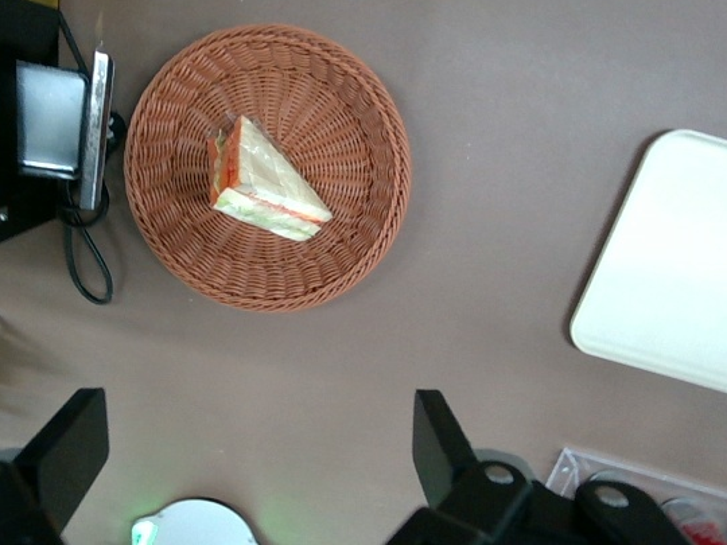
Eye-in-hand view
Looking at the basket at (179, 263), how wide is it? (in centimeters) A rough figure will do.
29 cm.
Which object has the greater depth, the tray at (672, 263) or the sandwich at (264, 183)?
The tray.
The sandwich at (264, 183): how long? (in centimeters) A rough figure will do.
14 cm.
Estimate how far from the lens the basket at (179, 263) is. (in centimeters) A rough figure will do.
57 cm.
